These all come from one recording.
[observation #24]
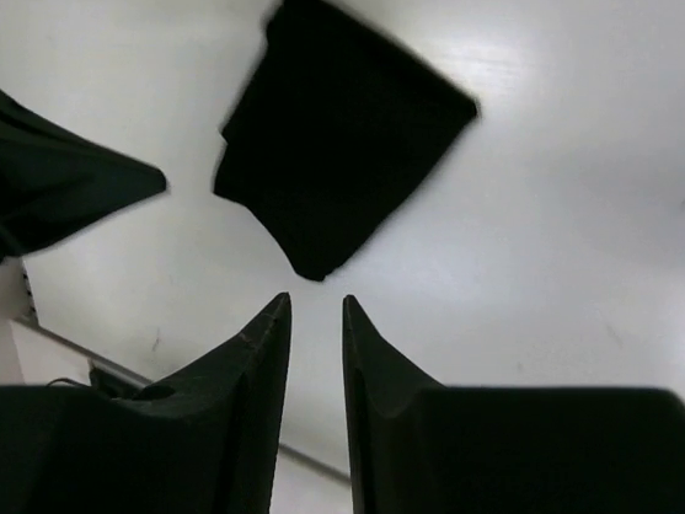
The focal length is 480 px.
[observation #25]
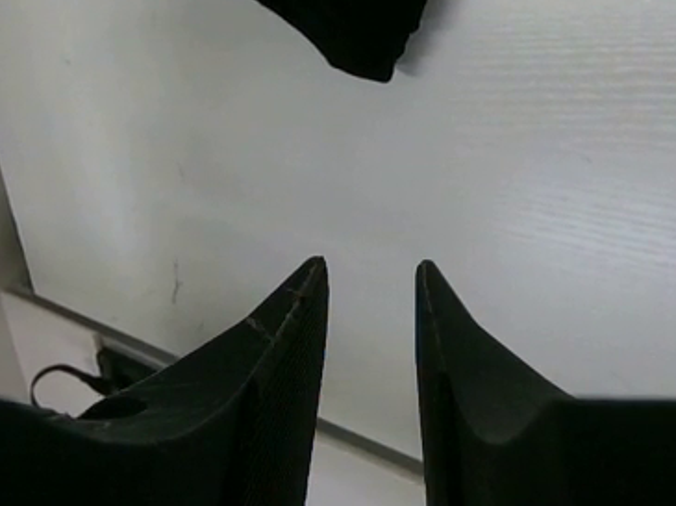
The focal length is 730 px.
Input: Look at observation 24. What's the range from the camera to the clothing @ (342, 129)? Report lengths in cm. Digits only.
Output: 36.1
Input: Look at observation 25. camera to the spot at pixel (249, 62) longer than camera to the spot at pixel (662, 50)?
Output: Yes
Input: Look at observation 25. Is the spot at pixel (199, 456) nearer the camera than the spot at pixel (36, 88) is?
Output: Yes
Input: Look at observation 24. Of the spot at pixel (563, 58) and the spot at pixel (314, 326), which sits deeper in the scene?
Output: spot at pixel (314, 326)
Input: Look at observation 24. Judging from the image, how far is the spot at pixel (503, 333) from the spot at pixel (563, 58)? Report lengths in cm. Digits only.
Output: 19.8
